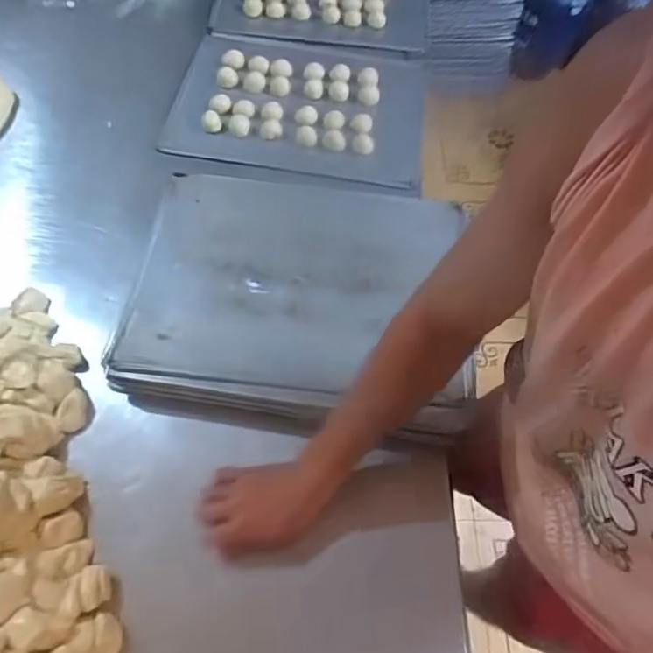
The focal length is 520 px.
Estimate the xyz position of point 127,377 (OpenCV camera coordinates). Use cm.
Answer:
(-24.6, 6.3, 63.8)

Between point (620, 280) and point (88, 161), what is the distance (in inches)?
33.16

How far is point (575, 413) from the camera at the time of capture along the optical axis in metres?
0.36

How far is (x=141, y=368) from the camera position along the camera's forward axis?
2.103ft

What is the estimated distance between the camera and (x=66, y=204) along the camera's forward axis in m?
0.82

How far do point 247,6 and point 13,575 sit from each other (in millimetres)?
1079

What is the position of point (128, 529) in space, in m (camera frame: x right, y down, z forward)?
(-0.236, 0.241, 0.616)

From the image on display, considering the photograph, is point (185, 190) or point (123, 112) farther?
point (123, 112)

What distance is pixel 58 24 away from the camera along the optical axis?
1.06m

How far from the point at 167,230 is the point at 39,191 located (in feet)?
0.88

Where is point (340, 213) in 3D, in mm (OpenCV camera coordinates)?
(20, -171, 779)

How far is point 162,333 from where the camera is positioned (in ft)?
2.21

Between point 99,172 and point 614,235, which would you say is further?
point 99,172

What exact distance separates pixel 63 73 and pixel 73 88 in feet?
0.16

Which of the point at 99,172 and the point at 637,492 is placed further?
the point at 99,172

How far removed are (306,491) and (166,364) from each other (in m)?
0.23

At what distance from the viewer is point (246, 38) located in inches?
40.57

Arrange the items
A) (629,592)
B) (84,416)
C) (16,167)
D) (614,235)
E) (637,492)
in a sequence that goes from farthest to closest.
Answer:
(16,167) > (84,416) > (629,592) > (637,492) > (614,235)

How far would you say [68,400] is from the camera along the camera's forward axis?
0.65 meters

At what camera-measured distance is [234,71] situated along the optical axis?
96.8cm

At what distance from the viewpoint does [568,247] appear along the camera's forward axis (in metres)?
0.29

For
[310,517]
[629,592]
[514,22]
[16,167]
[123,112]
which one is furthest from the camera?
[514,22]

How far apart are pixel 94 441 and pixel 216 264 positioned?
0.28 m
